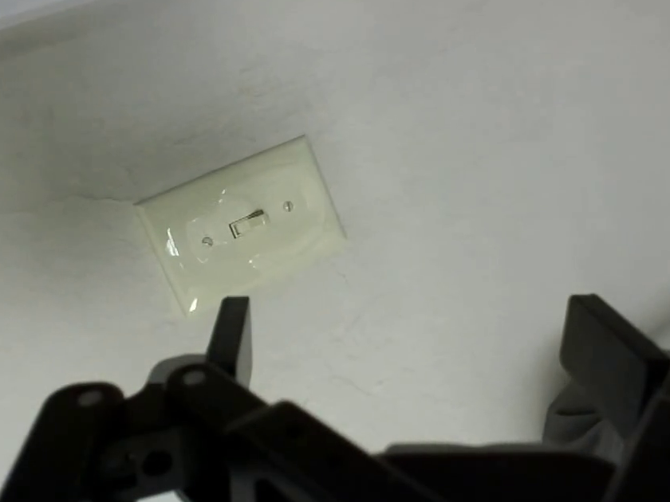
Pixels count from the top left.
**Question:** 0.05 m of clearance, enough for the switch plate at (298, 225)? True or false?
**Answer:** False

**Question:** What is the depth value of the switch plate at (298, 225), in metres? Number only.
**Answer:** 0.401

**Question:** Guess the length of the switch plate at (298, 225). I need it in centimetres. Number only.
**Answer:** 12.3

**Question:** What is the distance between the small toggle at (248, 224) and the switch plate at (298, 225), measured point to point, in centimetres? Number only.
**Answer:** 3.5

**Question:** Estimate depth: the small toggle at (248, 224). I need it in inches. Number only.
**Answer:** 15.3

